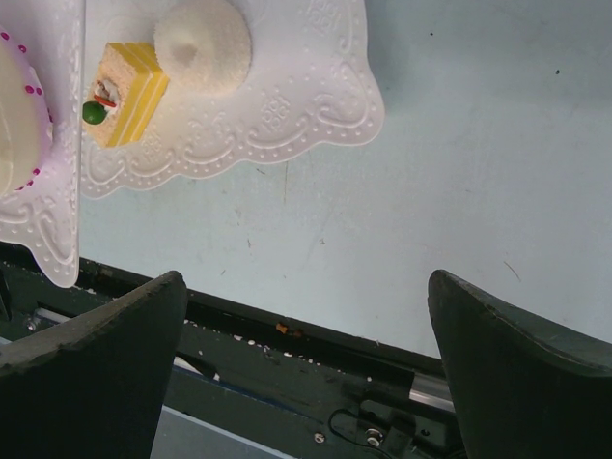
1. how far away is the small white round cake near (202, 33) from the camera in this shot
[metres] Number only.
0.229
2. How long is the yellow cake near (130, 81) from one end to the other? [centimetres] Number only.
7.1
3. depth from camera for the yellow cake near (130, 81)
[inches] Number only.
9.8
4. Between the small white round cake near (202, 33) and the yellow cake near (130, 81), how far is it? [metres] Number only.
0.056
